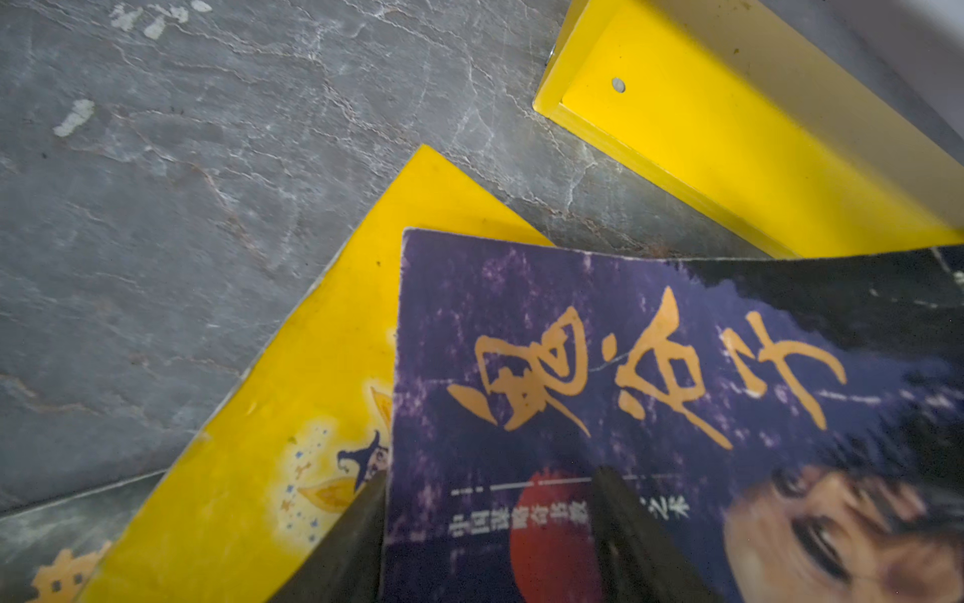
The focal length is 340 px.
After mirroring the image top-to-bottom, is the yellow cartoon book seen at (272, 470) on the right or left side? left
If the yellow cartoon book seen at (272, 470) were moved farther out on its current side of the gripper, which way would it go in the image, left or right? left
